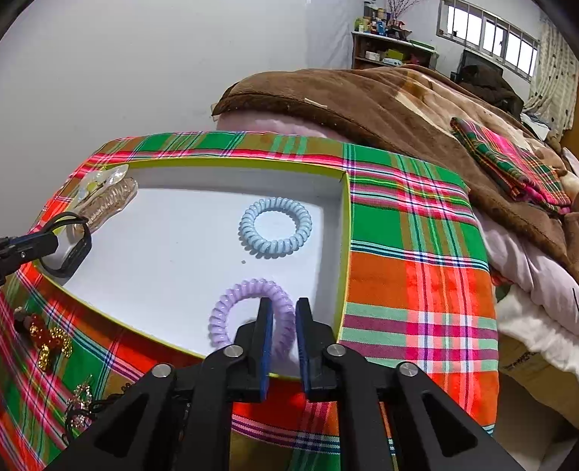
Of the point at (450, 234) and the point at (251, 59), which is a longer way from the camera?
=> the point at (251, 59)
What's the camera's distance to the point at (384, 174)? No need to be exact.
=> 0.22 m
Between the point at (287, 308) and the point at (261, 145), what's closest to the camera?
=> the point at (287, 308)
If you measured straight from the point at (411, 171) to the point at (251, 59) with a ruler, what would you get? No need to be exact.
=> 1.17 m
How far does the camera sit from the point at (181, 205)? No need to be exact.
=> 0.20 m
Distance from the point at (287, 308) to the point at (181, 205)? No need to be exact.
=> 0.14 m
